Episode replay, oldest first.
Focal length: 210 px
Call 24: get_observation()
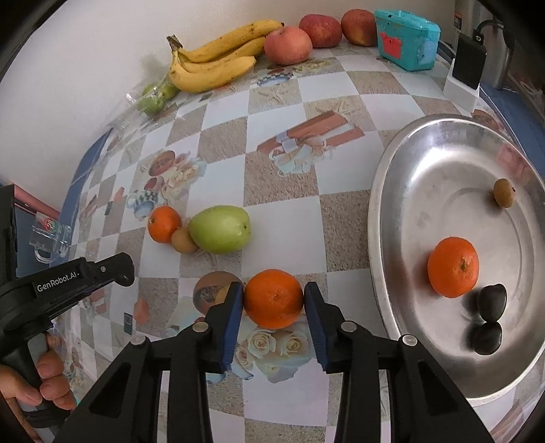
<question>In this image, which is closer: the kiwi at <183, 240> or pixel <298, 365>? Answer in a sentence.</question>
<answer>Comparing how far the kiwi at <183, 240> and pixel <298, 365> are from the camera, the nearer is pixel <298, 365>.</answer>
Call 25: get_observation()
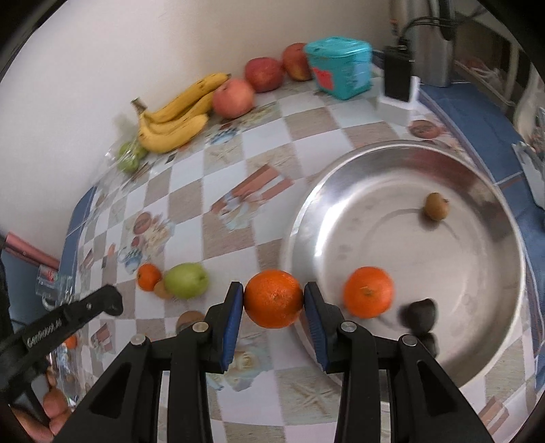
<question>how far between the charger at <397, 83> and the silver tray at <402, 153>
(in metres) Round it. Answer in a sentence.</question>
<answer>The 3D distance between the charger at <397, 83> and the silver tray at <402, 153> comes to 0.10 m.</answer>
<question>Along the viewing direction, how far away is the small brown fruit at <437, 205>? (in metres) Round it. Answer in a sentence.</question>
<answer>The camera depth at the small brown fruit at <437, 205> is 0.14 m.</answer>
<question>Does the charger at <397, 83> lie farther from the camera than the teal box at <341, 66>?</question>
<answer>no</answer>
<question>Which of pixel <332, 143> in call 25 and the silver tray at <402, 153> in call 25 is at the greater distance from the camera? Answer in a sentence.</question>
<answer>Given pixel <332, 143> in call 25 and the silver tray at <402, 153> in call 25, the farther one from the lens is pixel <332, 143> in call 25.</answer>
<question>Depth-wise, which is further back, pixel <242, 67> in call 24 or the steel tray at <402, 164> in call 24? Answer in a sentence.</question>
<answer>Between pixel <242, 67> in call 24 and the steel tray at <402, 164> in call 24, the object deeper in the scene is pixel <242, 67> in call 24.</answer>
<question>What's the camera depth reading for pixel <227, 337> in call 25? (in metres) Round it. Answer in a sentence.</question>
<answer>Pixel <227, 337> in call 25 has a depth from the camera of 0.08 m.</answer>
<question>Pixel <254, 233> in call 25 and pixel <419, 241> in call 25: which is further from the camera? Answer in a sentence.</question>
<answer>Ranking pixel <254, 233> in call 25 and pixel <419, 241> in call 25 by depth, the farther comes out as pixel <254, 233> in call 25.</answer>
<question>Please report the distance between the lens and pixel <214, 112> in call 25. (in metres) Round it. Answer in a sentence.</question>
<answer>Along the camera's viewing axis, pixel <214, 112> in call 25 is 0.36 m out.</answer>
